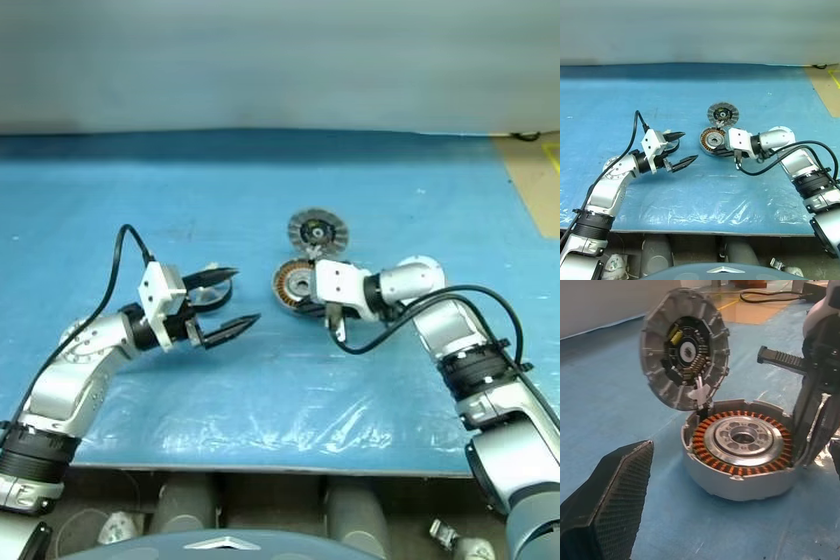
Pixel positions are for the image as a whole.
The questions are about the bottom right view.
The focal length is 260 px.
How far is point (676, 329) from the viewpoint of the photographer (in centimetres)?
18.3

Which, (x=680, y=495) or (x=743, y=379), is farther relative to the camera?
(x=743, y=379)

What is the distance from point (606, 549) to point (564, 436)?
23.7 cm

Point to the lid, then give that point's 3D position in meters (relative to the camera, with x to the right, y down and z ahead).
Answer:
(685, 349), at (-0.010, -0.051, 0.189)

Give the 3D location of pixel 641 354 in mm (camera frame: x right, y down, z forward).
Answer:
(-37, -42, 170)

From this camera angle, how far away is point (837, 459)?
0.301ft

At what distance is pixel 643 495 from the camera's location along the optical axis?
9.3 cm

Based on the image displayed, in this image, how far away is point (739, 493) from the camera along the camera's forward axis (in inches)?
6.55

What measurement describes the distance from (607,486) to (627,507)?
13 millimetres

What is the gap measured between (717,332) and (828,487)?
0.145 metres

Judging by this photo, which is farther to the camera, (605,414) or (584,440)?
(605,414)

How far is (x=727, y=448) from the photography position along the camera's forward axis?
18.3 cm

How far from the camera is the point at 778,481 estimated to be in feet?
0.540

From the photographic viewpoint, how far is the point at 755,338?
49.7cm

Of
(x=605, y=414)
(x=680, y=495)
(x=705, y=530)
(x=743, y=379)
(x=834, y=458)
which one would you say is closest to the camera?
(x=834, y=458)

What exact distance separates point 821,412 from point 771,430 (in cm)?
3.9

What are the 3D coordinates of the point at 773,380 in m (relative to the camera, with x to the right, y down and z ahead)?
(0.098, -0.051, 0.340)

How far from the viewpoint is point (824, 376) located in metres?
0.175
